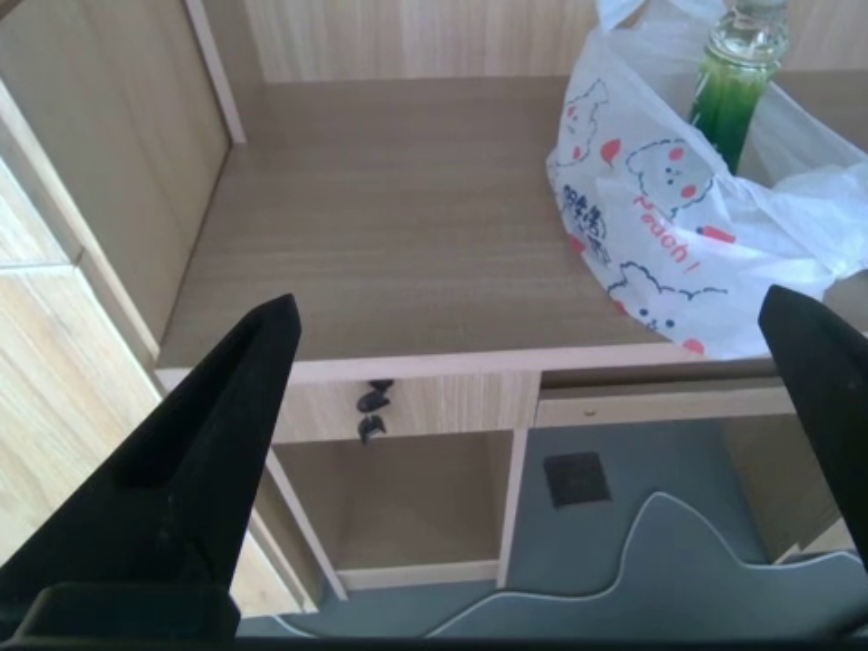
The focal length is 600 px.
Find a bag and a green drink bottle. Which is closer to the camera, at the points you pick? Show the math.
Bag: at (691, 234), depth ≈ 42.8 cm
Green drink bottle: at (747, 46), depth ≈ 48.3 cm
Comparison: 42.8 < 48.3
Answer: bag
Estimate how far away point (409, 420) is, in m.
0.572
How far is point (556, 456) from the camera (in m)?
1.188
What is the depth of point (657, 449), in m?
1.189
